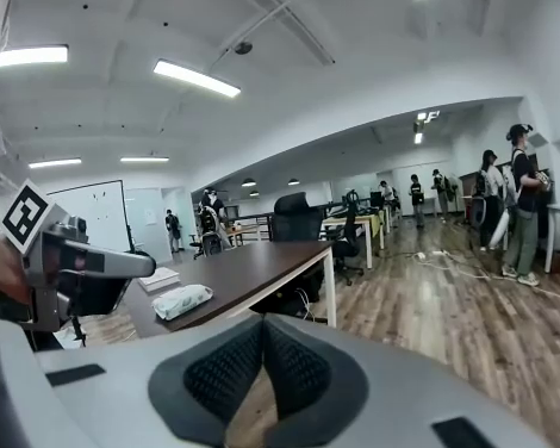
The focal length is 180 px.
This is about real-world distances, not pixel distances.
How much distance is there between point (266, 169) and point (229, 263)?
5184 millimetres

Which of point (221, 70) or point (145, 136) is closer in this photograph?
point (221, 70)

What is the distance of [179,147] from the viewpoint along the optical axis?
16.412ft

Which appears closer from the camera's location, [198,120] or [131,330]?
[131,330]

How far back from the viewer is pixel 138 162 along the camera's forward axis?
4.240 meters

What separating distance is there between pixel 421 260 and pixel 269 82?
13.825ft

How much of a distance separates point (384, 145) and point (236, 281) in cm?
553.1

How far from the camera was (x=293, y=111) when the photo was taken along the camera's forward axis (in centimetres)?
310.7

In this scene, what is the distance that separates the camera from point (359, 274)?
2325 millimetres

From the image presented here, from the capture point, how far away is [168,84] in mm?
2530

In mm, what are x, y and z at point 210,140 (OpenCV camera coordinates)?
(-1929, -2386, 4581)

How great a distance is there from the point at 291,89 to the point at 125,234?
3668 mm

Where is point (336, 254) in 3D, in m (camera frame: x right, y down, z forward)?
(0.749, 0.398, 2.323)

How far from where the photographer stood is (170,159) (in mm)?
4928

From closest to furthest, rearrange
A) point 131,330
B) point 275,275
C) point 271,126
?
point 275,275 → point 131,330 → point 271,126

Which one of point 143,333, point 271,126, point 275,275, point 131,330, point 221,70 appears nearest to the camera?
point 143,333

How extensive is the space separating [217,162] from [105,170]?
10.590 feet

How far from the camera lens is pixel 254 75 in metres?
2.862

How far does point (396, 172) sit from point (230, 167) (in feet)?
15.555

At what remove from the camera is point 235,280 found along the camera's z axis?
2.431 ft

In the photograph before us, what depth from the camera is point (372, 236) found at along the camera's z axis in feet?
8.420

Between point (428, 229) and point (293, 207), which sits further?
point (428, 229)

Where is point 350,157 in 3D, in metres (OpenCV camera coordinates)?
(2.140, -1.977, 5.107)
